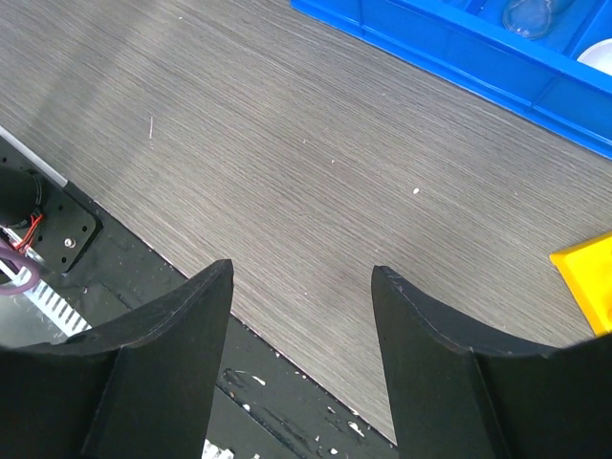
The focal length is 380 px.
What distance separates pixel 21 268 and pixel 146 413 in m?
0.45

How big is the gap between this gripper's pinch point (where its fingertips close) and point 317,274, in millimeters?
195

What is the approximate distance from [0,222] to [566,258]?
0.52 meters

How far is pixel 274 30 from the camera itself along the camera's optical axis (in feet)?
1.24

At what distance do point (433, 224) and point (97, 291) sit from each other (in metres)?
0.34

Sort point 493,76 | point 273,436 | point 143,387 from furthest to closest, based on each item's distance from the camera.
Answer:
point 273,436, point 493,76, point 143,387

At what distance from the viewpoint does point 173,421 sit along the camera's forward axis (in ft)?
0.28

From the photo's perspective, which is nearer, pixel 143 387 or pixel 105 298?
pixel 143 387

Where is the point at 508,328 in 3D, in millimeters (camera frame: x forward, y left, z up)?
(305, -165, -81)

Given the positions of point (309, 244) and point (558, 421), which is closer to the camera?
point (558, 421)

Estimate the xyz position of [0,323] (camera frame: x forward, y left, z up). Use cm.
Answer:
(40.8, 33.8, -10.4)

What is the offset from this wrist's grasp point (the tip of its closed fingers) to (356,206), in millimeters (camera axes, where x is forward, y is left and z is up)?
(193, -47, 39)

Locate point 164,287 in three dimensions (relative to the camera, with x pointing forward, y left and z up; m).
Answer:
(0.373, 0.142, -0.058)

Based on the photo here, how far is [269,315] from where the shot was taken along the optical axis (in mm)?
348

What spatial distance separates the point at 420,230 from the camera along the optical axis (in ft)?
1.08

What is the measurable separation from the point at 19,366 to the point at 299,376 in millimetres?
316

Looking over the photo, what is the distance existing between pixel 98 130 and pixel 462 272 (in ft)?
1.32

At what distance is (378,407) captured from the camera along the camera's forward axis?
31.9 centimetres

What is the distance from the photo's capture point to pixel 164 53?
0.40 meters

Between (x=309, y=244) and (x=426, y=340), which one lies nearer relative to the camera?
(x=426, y=340)

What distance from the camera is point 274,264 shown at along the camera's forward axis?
1.156 feet

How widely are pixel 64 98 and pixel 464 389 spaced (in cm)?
50.6

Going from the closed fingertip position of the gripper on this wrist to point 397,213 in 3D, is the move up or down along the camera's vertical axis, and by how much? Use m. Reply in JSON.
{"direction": "up", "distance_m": 0.032}

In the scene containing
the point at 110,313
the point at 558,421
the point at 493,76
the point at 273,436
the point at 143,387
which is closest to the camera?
the point at 558,421

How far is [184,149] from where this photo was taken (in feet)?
1.26

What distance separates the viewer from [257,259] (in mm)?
356

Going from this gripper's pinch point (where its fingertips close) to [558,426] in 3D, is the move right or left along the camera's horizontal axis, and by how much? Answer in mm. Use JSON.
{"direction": "right", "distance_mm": 33}
